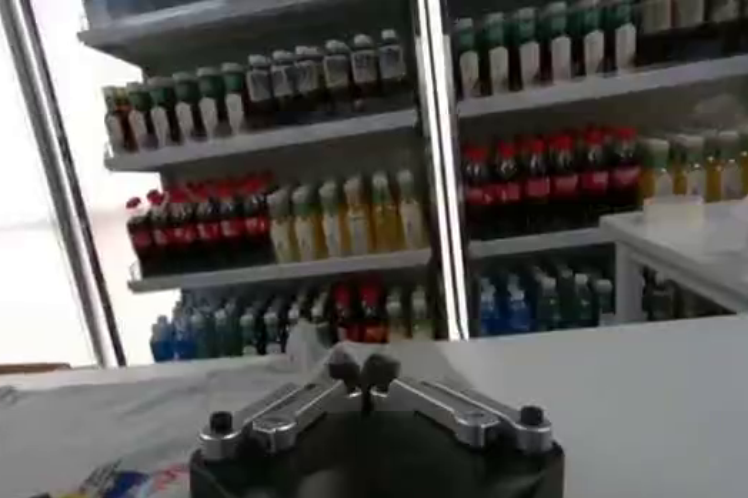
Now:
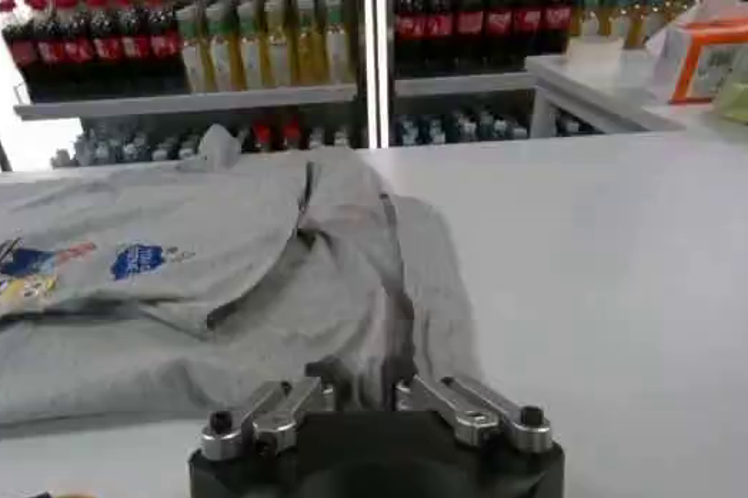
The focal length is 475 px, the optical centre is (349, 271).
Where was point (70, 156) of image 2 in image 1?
[168, 321]
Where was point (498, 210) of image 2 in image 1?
[602, 426]
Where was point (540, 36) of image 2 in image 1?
[610, 194]
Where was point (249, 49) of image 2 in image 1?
[330, 223]
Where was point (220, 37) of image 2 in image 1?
[303, 215]
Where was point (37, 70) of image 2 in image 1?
[151, 252]
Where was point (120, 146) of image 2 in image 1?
[212, 312]
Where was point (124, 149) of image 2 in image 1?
[216, 314]
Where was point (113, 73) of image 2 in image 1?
[212, 251]
